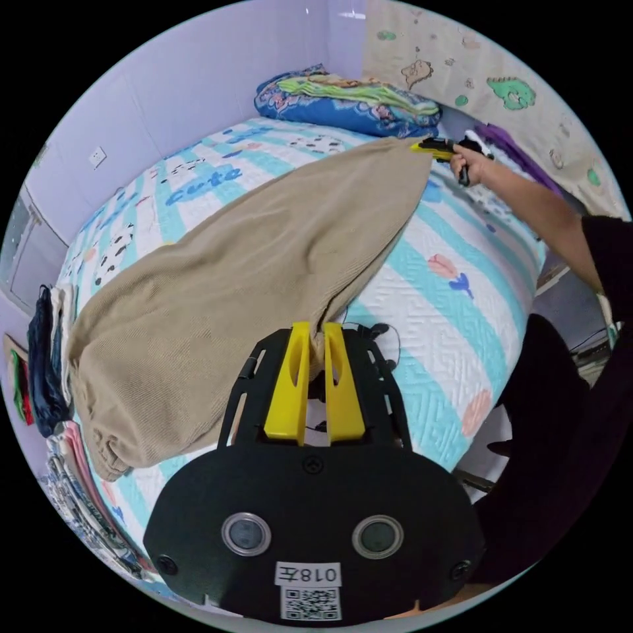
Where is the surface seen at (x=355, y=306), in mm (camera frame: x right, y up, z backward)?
(48, 20, -238)

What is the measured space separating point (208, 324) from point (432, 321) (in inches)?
11.55

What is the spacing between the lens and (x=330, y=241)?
263mm

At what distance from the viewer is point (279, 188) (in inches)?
12.34

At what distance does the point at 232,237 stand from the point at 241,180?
0.884ft

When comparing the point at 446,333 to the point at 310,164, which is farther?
the point at 310,164

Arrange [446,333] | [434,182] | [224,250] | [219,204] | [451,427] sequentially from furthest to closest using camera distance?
[434,182] → [219,204] → [224,250] → [446,333] → [451,427]

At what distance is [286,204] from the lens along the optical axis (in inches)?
11.63

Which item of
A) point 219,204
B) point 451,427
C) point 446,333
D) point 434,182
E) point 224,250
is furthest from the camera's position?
point 434,182

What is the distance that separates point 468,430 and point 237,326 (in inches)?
13.05

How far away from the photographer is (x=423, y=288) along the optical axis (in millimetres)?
244

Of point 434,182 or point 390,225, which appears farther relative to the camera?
point 434,182

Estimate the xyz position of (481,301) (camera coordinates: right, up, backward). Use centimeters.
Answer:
(26.8, 3.5, -23.2)

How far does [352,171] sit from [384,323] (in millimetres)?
372

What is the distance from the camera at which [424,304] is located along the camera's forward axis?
23.4 cm

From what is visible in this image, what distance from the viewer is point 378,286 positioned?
0.247 meters

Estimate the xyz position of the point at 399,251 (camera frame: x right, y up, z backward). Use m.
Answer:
(0.132, 0.114, -0.271)

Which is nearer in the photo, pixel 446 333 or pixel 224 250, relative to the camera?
pixel 446 333

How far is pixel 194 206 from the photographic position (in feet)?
1.116

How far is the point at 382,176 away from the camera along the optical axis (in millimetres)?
340

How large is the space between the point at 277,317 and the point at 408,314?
0.556 feet

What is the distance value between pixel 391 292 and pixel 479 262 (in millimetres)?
225

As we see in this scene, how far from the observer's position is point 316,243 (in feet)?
0.855
